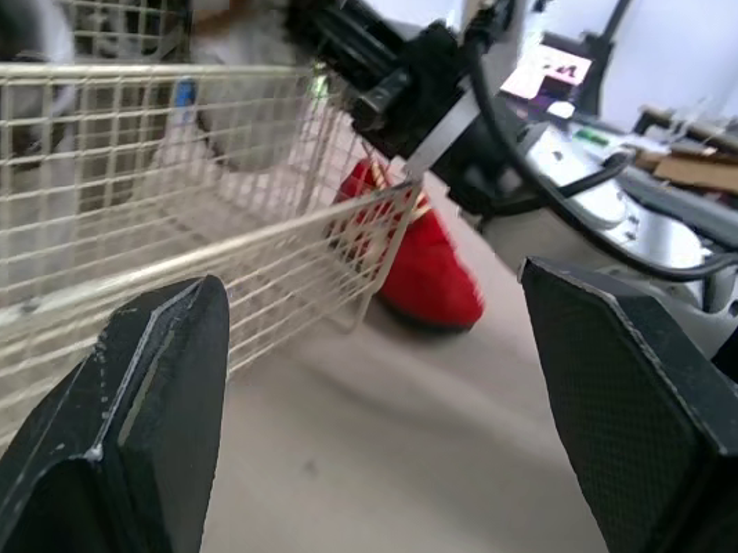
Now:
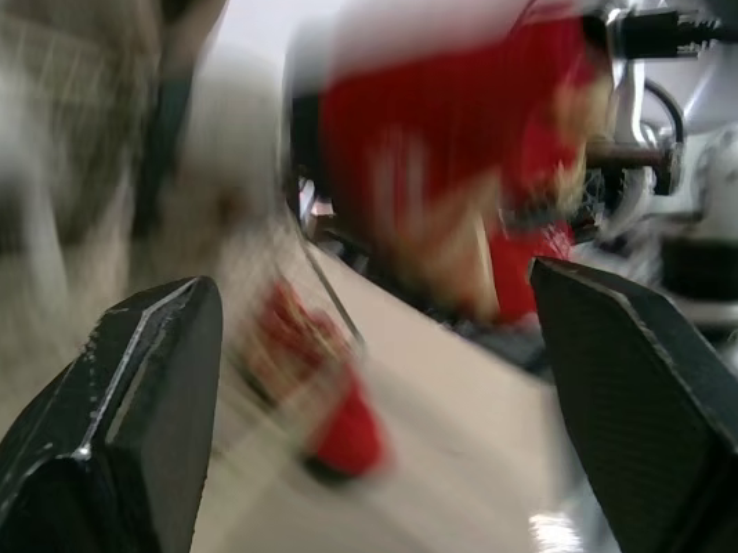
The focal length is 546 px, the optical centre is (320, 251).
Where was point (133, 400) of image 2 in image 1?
on the gripper
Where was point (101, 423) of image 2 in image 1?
on the gripper
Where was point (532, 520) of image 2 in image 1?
hidden
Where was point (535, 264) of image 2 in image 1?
on the gripper
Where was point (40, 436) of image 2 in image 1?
on the gripper
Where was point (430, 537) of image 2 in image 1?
[505, 374]
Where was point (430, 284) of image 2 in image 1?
moved
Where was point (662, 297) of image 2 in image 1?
on the gripper
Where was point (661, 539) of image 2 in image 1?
on the gripper
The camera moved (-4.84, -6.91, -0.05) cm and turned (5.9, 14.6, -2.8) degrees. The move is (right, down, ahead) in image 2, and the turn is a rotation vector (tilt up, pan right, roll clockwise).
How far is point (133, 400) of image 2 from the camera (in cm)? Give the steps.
Match in image 1: it moves with the camera, so can't triangulate
Estimated depth ≈ 6.1 cm
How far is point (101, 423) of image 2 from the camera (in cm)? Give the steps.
Match in image 1: it moves with the camera, so can't triangulate
Estimated depth ≈ 5.8 cm
